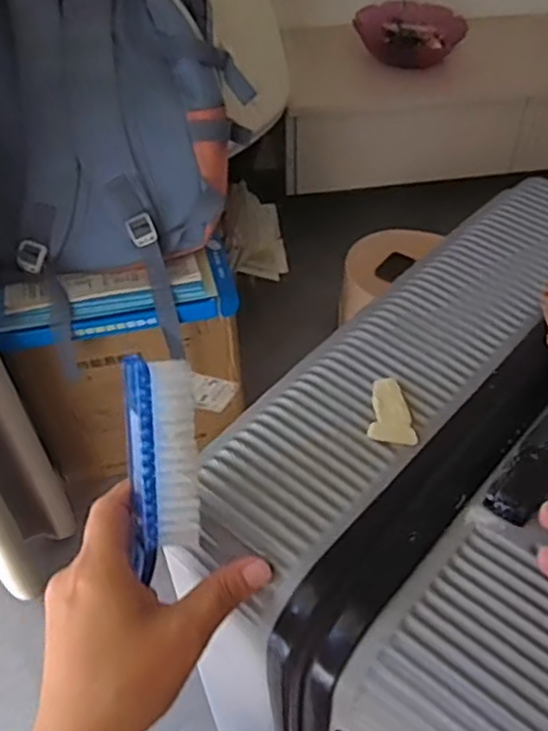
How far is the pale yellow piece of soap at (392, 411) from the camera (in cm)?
41.4
